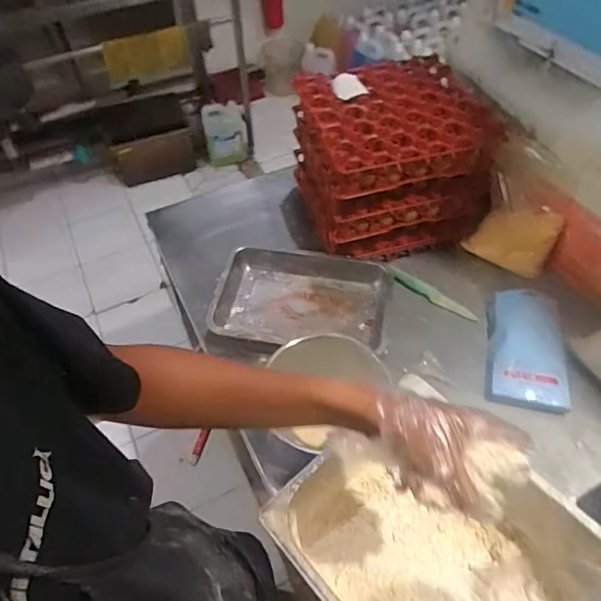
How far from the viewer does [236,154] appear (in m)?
2.405

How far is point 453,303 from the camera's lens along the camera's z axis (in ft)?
2.897

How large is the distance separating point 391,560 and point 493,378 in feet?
1.075

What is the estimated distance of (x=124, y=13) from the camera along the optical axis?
6.206 feet

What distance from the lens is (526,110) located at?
0.825 meters

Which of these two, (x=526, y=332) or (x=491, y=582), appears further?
(x=526, y=332)

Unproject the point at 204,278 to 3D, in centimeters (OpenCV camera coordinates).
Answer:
(-21.4, -5.0, 106.1)

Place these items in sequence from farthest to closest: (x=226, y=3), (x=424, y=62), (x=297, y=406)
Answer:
(x=226, y=3), (x=424, y=62), (x=297, y=406)

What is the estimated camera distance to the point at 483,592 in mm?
564

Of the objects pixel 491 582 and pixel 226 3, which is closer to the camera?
pixel 491 582

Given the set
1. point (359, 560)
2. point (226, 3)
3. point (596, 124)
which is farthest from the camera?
point (226, 3)

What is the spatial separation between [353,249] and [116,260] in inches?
60.48

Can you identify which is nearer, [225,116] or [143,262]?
[143,262]

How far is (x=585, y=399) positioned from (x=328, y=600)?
1.755ft

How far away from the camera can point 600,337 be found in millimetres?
779

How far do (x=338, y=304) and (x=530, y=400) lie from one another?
1.148 feet

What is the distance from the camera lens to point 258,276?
2.984 feet

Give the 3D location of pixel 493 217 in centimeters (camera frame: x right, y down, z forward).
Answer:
(36.4, -15.7, 90.0)

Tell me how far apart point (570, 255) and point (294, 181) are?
0.571 meters

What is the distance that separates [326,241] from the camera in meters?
0.865

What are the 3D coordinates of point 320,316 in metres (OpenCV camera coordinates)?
(0.037, 0.029, 0.861)

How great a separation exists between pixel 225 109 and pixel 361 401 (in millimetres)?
2242

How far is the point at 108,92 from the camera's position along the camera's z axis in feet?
7.787
